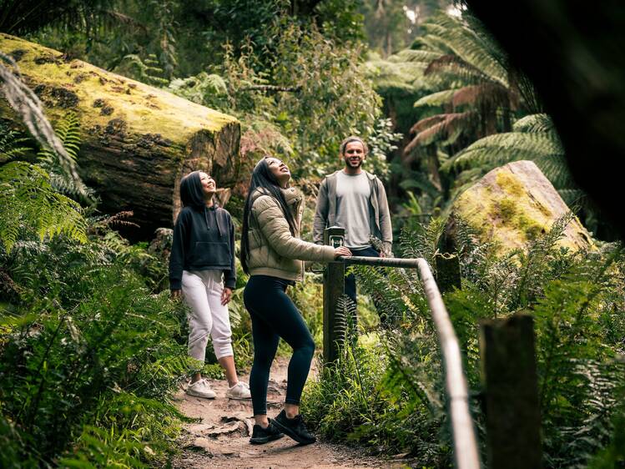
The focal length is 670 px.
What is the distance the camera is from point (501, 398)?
6.11ft

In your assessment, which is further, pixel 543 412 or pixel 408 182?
pixel 408 182

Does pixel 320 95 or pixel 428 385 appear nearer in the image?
pixel 428 385

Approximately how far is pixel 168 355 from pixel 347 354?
1557 millimetres

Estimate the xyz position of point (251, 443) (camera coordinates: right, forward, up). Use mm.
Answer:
(-460, 5039, -1579)

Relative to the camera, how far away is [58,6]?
32.8ft

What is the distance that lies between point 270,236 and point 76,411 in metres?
2.06

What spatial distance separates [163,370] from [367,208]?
10.6 ft

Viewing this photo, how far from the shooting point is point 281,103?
1295cm

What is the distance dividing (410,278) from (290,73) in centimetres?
880

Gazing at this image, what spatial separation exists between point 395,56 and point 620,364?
24.5 meters

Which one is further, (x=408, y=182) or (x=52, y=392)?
(x=408, y=182)

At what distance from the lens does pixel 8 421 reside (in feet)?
9.36

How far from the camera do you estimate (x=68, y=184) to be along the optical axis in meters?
6.83

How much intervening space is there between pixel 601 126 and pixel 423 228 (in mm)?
3785

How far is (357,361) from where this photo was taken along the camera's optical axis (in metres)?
5.08

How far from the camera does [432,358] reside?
3970 mm

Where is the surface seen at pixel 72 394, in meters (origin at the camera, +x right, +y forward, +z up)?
(-1.23, 3.42, -0.82)

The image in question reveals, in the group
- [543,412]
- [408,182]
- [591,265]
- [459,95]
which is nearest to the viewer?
[543,412]

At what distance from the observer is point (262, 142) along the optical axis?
35.6 ft

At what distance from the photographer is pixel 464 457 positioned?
4.97 ft

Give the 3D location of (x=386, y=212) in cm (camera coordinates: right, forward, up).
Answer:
(80, 717, 24)

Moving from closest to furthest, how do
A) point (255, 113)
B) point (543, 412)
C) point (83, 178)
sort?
point (543, 412)
point (83, 178)
point (255, 113)
